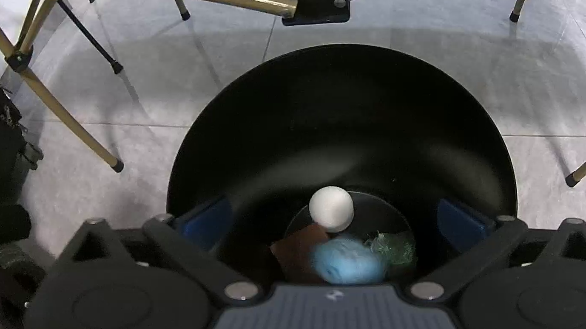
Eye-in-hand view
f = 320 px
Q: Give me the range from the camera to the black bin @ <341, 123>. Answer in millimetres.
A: 311
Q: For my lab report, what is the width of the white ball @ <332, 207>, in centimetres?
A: 6.1
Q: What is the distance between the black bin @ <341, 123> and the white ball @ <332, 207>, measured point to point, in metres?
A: 0.149
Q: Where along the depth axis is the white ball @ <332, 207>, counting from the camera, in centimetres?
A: 41.0
